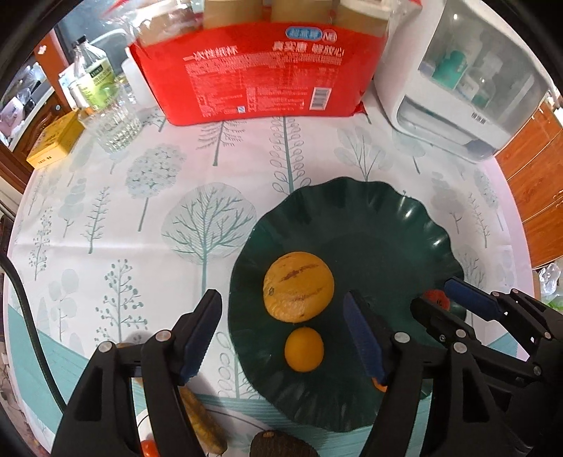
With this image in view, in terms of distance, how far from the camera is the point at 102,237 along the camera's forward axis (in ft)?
0.653

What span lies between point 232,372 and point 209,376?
0.023 m

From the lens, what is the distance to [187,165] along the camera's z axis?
234 millimetres

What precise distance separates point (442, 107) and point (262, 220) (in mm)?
277

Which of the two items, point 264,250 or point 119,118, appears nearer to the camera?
point 264,250

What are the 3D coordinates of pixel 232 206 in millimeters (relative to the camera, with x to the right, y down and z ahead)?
(-49, -33, 218)

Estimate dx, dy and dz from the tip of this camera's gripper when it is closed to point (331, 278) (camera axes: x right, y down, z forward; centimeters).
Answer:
(3.8, -0.6, 2.2)

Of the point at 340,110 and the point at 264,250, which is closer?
the point at 264,250

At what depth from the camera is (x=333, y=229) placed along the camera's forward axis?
0.668ft

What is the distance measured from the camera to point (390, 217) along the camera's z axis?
8.03 inches

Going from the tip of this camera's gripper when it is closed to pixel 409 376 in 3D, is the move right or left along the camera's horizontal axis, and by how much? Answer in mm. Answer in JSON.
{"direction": "right", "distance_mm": 44}

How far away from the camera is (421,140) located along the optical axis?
0.273m

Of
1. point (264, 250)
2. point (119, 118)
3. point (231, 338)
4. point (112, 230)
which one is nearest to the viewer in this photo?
point (231, 338)

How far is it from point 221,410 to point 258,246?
0.164m

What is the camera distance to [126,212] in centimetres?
21.1

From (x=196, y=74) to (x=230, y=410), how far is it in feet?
1.119

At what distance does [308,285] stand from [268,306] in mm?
38

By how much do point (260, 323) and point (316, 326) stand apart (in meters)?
0.048

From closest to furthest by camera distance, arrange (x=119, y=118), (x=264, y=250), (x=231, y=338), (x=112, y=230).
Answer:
(x=231, y=338) < (x=264, y=250) < (x=112, y=230) < (x=119, y=118)

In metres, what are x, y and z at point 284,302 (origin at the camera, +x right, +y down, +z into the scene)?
(0.003, 0.044, 0.142)

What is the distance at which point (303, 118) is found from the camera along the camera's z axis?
268 mm

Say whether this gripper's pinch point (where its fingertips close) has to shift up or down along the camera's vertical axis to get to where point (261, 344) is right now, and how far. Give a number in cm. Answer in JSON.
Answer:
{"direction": "down", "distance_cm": 5.1}

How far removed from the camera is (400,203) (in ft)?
0.664

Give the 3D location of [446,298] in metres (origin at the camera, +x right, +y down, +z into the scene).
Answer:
(0.163, 0.060, 0.161)

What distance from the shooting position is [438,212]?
0.749ft

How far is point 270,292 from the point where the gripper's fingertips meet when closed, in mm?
25
